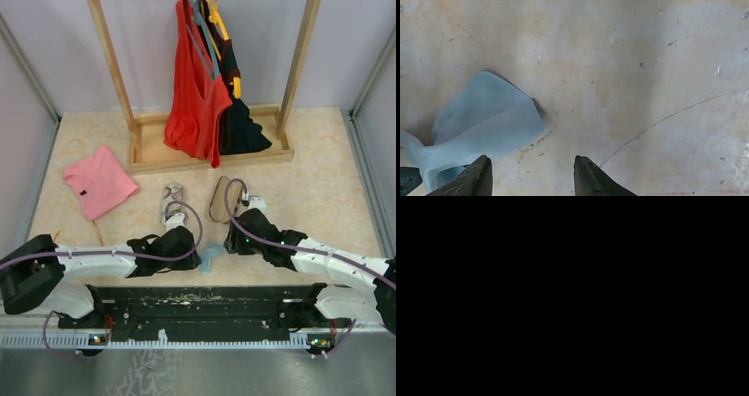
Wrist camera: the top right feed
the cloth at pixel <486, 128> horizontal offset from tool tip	1.2 in to the left
